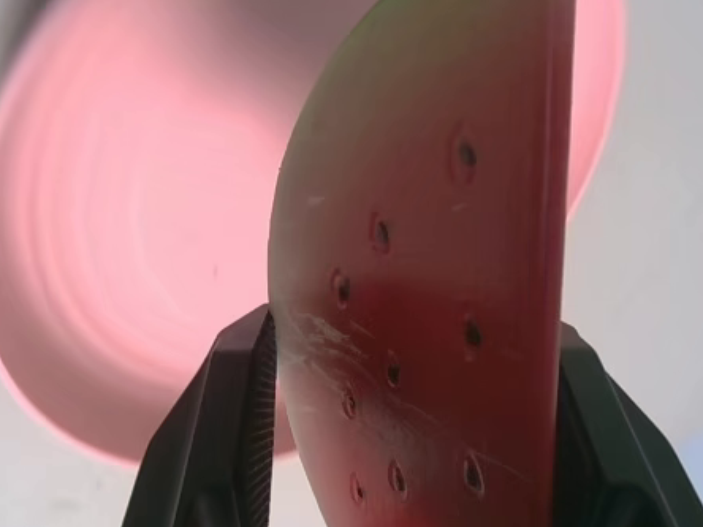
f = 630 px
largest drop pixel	not in view
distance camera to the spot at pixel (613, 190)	26.4 cm
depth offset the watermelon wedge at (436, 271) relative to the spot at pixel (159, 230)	-8.3 cm
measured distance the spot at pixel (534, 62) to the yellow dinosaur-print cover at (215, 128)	not visible
